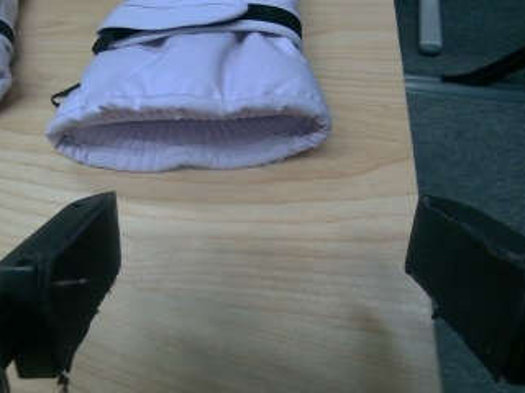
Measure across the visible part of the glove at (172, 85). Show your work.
True size ~ 9.9 cm
Edge pixels: (77, 85), (317, 85)
Size in the image = 317 - 77 = 240 px
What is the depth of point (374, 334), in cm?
10.8
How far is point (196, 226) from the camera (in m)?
0.14
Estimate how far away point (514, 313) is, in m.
0.06
